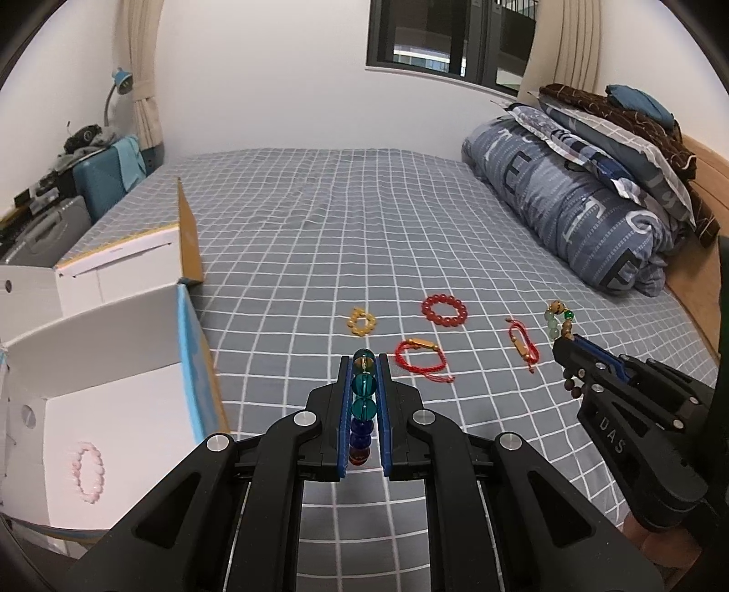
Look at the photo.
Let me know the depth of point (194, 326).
10.0 inches
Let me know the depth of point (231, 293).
16.6 inches
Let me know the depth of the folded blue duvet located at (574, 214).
20.4 inches
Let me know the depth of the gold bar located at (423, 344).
14.4 inches
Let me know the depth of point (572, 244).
21.6 inches
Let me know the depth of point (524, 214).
29.3 inches
